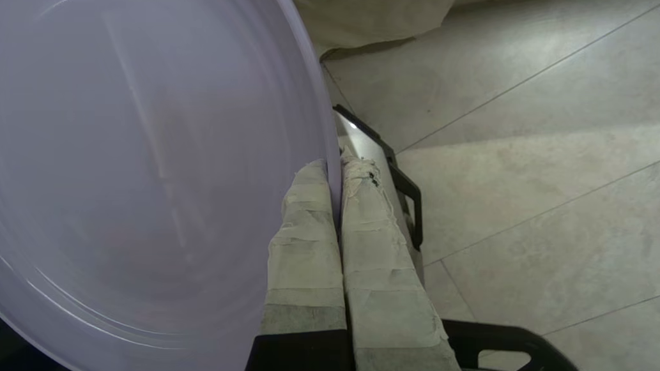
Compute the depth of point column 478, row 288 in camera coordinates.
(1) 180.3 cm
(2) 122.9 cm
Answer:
(2)
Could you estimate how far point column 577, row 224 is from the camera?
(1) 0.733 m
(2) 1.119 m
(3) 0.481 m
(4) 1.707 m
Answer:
(2)
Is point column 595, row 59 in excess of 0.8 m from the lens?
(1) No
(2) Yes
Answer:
(2)
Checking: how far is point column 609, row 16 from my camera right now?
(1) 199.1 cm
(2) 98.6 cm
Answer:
(2)
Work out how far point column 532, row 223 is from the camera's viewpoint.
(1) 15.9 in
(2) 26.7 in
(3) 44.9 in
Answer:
(3)
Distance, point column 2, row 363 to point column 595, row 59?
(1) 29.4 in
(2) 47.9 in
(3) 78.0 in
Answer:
(2)
